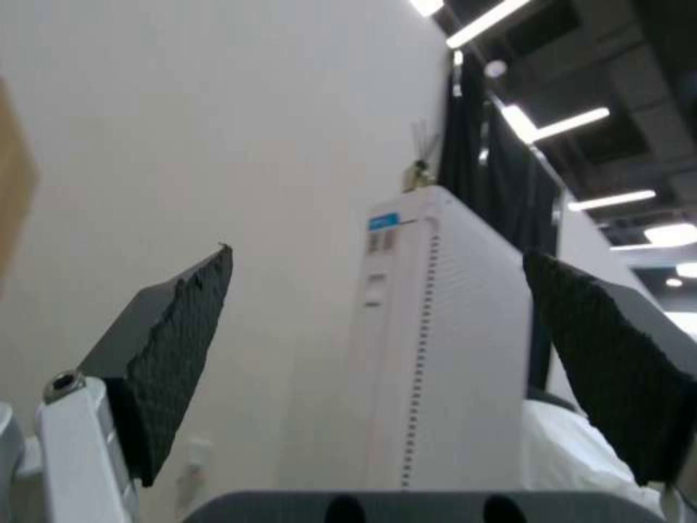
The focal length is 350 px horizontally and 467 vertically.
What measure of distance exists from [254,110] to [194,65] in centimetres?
20.6

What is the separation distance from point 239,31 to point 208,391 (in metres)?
0.899

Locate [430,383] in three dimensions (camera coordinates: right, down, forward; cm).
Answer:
(17.6, 19.7, 75.5)

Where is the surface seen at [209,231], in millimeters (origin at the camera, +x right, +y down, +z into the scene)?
(-443, -72, 1121)

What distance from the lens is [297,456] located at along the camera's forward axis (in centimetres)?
127.0

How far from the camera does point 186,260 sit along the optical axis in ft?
3.520

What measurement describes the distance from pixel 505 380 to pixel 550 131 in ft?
10.791

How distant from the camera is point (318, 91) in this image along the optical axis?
1353 mm

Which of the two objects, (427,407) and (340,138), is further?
(340,138)

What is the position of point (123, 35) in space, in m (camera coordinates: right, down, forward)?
(-0.648, -0.488, 1.004)

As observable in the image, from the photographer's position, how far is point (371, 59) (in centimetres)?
150.4

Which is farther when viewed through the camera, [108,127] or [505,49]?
[505,49]

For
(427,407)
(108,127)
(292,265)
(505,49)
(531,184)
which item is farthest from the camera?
(505,49)

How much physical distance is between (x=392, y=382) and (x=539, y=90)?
3476 mm

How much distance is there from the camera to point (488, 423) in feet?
2.838

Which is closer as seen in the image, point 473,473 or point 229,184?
point 473,473

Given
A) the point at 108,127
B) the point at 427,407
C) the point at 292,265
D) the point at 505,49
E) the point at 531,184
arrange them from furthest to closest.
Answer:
the point at 505,49
the point at 531,184
the point at 292,265
the point at 108,127
the point at 427,407

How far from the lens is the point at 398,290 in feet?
2.851

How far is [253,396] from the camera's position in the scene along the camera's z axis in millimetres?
1186

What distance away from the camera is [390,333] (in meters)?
0.858

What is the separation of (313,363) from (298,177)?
519mm

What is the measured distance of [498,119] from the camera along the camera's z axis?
1.937 meters

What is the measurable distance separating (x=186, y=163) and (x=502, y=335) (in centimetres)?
99.1
